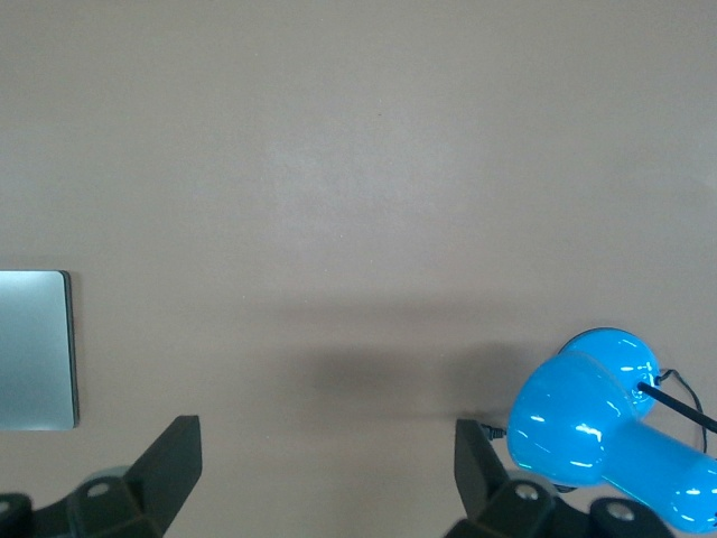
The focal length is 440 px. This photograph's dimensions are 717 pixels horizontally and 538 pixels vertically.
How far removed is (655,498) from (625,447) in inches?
1.34

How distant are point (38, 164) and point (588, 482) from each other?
69.3 centimetres

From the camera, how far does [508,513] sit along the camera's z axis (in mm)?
96

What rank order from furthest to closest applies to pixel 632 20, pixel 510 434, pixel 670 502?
pixel 632 20, pixel 510 434, pixel 670 502

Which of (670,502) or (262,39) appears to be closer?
(670,502)

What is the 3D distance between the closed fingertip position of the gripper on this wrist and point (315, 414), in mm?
432

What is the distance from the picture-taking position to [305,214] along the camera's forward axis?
0.549 m

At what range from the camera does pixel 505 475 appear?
11.5 cm

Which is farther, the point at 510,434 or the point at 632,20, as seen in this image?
the point at 632,20

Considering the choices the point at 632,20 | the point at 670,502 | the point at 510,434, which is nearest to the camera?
the point at 670,502

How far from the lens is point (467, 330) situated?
56.1 cm

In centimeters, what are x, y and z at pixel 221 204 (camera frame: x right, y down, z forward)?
(-17.8, -8.4, 54.9)

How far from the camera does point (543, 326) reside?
56.1cm

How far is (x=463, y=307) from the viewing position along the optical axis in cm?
55.9

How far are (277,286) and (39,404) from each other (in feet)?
1.147

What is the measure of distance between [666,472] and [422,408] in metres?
0.314

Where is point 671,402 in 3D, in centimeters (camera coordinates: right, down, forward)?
(35.2, 15.0, 48.6)

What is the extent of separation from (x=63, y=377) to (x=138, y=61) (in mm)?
415

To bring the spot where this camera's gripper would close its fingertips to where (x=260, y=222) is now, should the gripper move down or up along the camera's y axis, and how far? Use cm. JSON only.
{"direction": "up", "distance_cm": 12.1}

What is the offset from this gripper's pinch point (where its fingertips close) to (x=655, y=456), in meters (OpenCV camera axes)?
(0.213, 0.068, 0.131)

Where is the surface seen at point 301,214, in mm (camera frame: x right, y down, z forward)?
(-75, -71, 549)

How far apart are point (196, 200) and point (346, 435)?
1.191ft

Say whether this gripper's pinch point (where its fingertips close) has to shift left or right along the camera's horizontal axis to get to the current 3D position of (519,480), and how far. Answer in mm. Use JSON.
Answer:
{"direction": "right", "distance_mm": 53}

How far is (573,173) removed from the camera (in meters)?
0.542

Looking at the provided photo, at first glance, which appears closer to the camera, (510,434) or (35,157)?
(510,434)

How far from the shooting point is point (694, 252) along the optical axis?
550mm

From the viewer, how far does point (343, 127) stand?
1.769 ft
